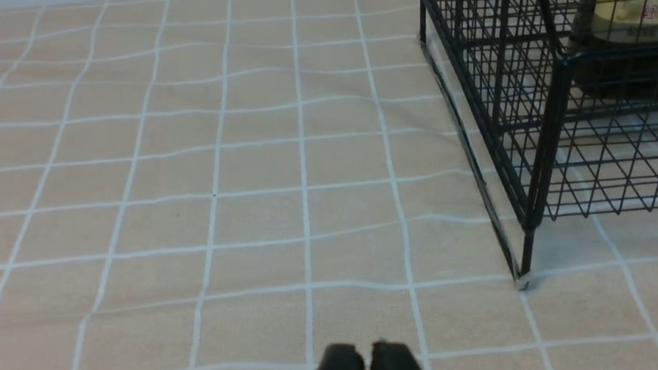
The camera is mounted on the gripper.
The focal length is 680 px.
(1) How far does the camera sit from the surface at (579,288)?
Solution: 308 mm
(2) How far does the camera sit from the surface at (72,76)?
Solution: 476 mm
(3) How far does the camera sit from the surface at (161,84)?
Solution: 462 mm
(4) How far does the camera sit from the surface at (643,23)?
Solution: 320 mm
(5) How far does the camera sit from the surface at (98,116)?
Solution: 436 mm
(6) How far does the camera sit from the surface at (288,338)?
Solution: 295 mm
